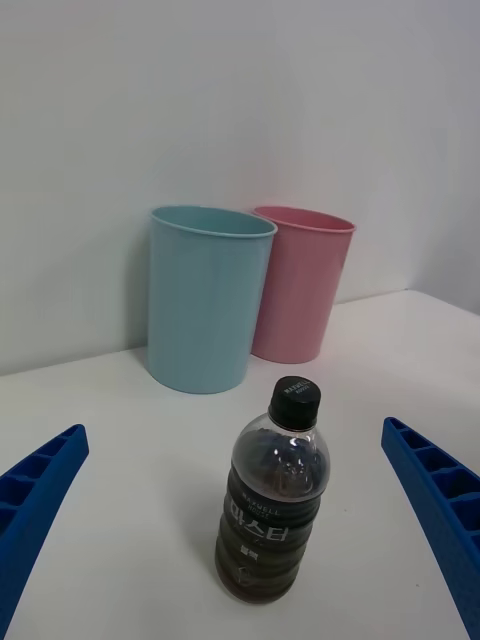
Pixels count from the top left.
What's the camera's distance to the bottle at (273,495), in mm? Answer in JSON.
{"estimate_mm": 250}
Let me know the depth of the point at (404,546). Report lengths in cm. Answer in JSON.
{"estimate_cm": 36.2}
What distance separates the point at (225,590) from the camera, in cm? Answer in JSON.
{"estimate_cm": 30.7}
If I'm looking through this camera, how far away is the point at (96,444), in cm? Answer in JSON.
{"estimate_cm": 42.9}
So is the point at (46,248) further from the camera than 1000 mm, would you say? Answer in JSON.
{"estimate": false}
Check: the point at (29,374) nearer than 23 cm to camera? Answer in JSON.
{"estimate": false}
